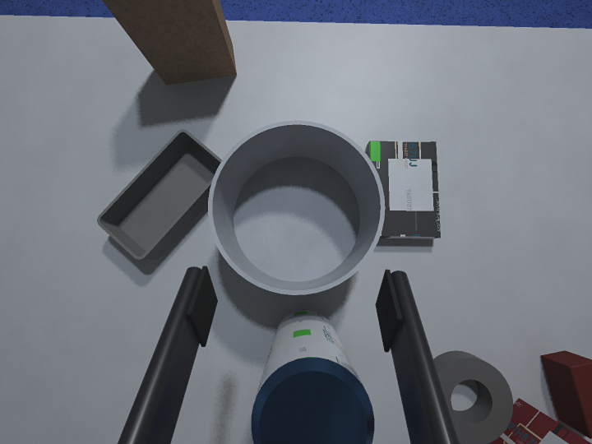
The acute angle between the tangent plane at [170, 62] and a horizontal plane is 90 degrees.
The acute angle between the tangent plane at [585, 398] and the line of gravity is 90 degrees.
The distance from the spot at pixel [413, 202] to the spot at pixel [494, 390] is 16.0cm.
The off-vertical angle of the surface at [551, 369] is 0 degrees.
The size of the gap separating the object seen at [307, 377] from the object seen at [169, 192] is 11.8cm.
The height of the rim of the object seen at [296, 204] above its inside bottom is 6.2cm.
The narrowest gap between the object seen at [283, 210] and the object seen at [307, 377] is 2.0cm.
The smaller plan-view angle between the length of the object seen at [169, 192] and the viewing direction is 43 degrees.
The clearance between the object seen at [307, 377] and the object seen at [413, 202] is 7.8cm.
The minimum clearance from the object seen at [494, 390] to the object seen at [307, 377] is 7.6cm.
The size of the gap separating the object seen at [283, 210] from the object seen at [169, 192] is 1.3cm.
